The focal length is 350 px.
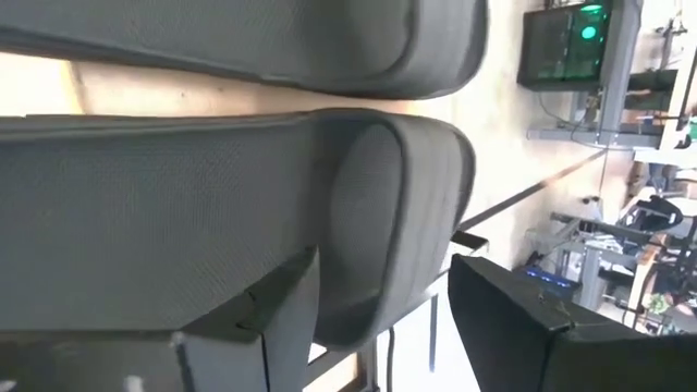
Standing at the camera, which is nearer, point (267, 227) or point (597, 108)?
point (267, 227)

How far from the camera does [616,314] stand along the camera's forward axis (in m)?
2.691

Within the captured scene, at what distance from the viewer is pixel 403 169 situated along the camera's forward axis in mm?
118

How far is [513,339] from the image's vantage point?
69mm

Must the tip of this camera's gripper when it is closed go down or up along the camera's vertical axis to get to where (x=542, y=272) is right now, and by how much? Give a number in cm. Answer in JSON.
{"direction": "down", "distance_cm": 60.2}

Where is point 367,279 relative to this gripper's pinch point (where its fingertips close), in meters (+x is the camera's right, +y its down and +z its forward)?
(-0.003, 0.013, 0.026)

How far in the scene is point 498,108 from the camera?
2181mm

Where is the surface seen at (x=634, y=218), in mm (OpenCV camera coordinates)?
(2937, 212, 3571)

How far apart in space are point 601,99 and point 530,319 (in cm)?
268.0

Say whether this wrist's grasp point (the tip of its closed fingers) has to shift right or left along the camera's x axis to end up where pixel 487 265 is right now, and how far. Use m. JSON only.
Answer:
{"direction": "right", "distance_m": 0.025}

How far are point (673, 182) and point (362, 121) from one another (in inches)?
263.53

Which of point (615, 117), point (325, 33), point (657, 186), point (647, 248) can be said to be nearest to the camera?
point (325, 33)

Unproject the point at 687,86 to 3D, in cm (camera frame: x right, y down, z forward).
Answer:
(181.8, -59.4, 186.8)

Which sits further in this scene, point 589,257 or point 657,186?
point 657,186

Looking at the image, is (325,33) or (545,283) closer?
(325,33)

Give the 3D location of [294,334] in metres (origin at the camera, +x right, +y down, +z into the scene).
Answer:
(-0.011, 0.029, 0.075)

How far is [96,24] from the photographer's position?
80 millimetres

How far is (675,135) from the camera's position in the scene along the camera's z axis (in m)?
1.996

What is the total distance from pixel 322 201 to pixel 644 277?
10.514 ft

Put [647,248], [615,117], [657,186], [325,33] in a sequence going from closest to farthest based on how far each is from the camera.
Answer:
[325,33]
[615,117]
[647,248]
[657,186]

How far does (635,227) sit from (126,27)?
14.400 ft

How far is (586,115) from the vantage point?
2.451 metres

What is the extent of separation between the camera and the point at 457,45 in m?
0.141

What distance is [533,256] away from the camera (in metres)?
3.100

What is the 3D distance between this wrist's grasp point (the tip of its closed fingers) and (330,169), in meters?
0.040

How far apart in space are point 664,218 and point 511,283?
4.491 m

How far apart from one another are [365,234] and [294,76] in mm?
61
